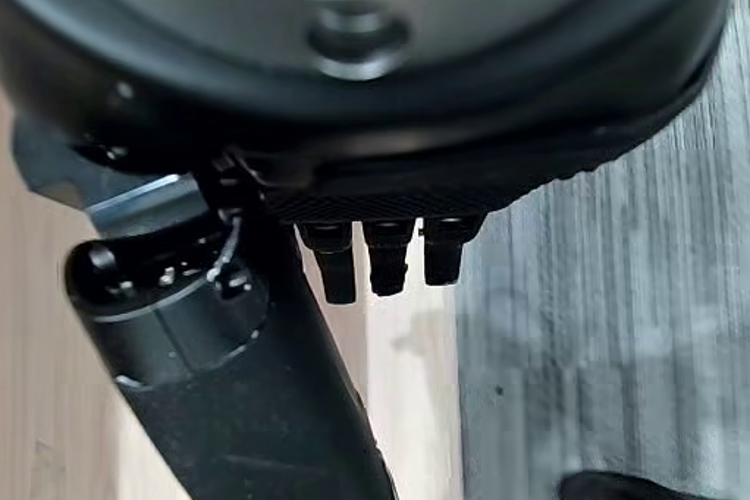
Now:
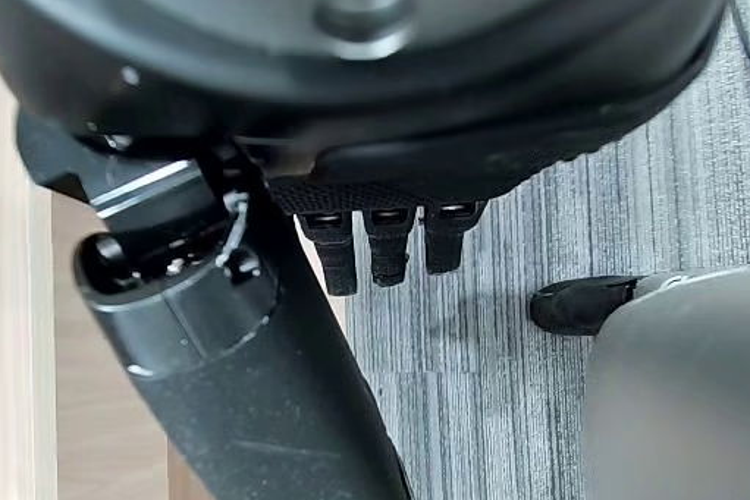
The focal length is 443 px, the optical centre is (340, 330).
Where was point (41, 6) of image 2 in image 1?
on the gripper
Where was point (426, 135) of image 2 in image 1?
on the gripper
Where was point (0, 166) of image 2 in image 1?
hidden
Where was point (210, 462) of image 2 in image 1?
on the gripper
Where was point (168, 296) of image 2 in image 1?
moved
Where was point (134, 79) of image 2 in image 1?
on the gripper
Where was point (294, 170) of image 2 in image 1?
on the gripper
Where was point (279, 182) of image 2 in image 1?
on the gripper
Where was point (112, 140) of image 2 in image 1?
on the gripper
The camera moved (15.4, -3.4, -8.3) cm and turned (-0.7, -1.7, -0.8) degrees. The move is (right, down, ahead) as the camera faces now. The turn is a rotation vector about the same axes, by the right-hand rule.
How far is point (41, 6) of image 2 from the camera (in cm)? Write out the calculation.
In image 1: it moves with the camera, so can't triangulate
Depth by eye ≈ 4.3 cm
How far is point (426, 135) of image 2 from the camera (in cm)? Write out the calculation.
In image 1: it moves with the camera, so can't triangulate
Depth by eye ≈ 5.4 cm
